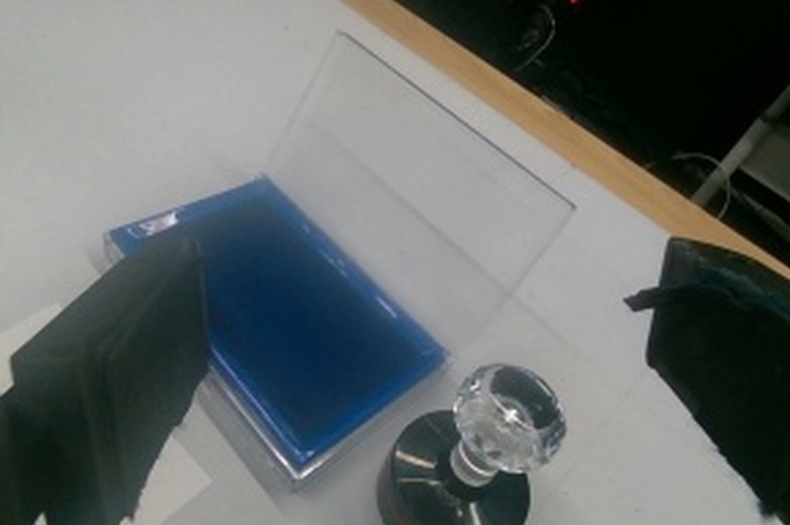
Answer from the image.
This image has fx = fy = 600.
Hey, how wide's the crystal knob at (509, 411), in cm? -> 3 cm
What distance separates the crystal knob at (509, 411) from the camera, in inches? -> 7 in
